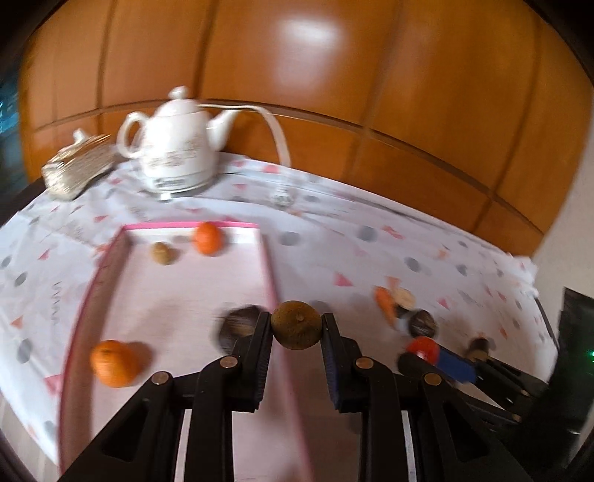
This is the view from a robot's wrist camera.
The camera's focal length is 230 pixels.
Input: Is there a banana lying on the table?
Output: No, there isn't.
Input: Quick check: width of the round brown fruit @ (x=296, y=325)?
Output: Something like 2.4 cm.
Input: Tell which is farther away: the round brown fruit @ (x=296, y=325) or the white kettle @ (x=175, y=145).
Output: That would be the white kettle.
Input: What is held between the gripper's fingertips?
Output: The gripper is holding a small round brown object.
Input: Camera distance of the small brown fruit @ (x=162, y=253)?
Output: The camera is 22.1 cm from the small brown fruit @ (x=162, y=253).
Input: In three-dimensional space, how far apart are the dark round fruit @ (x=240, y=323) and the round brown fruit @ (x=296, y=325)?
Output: Roughly 8.3 cm in a straight line.
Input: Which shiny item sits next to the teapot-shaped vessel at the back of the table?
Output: A shiny metallic-looking box
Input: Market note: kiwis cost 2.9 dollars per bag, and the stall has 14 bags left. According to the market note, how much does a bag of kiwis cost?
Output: A bag of kiwis costs 2.9 dollars.
